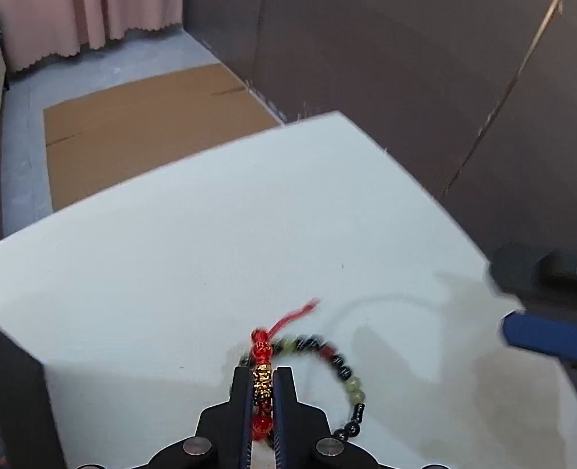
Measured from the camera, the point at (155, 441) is 131 mm away.
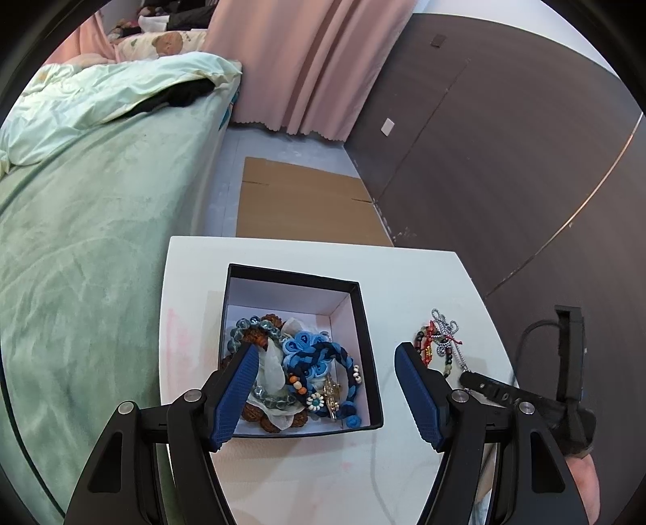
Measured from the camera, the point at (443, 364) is 258 mm away.
